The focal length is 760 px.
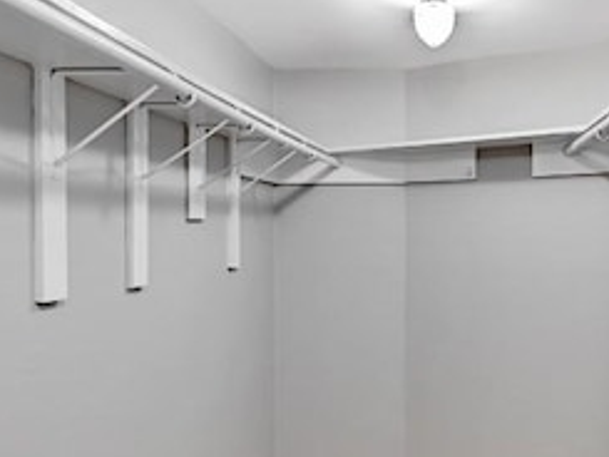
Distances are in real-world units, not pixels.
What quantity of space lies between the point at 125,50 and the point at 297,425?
2.64 m

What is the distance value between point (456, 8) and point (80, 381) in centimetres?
167

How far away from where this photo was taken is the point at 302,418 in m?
3.78

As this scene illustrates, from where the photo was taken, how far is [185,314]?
104 inches

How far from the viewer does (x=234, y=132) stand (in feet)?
9.62

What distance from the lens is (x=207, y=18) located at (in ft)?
9.36

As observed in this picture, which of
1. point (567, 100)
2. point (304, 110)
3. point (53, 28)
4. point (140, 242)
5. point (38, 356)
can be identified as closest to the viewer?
point (53, 28)

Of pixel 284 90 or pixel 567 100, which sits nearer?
pixel 567 100

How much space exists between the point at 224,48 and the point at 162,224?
888 mm

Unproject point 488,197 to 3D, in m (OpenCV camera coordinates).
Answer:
(0.84, -0.14, 3.36)

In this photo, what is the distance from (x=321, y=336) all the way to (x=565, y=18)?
6.22ft

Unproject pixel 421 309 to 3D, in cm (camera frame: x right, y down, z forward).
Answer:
(57, 39, 362)

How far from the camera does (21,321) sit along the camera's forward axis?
1.71m

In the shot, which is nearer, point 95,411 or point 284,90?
point 95,411

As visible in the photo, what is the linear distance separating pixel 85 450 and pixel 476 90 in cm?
224

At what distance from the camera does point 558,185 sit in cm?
310

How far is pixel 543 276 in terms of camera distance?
314 cm

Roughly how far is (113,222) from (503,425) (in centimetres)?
199

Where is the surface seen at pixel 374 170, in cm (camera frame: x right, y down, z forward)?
(35, -28, 371)

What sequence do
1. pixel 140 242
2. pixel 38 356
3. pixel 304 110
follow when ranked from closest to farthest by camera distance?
pixel 38 356 < pixel 140 242 < pixel 304 110

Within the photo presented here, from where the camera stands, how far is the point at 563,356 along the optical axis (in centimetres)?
306

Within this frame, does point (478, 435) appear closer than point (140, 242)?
No

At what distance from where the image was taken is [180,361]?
2.58 meters
